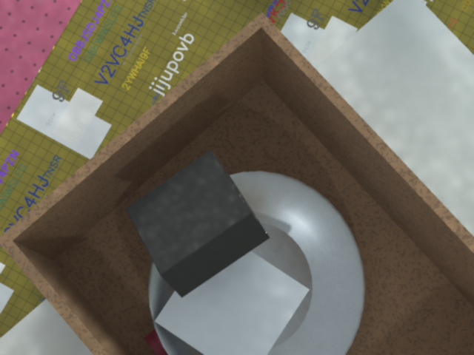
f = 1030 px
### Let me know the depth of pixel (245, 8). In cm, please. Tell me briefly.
108.0 cm or so.

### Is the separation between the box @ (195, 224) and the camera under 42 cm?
nope

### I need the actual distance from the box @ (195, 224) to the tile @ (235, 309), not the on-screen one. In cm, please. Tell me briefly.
Close to 10.0 cm.

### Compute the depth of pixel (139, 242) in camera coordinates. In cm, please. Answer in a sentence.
I'd estimate 103.5 cm.

